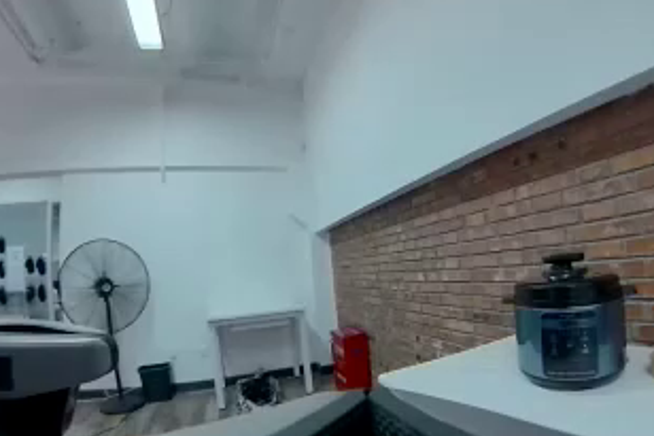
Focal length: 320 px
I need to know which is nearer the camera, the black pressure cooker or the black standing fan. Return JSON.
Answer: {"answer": "black pressure cooker"}
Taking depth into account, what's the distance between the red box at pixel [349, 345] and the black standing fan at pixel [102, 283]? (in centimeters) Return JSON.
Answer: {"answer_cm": 219.5}
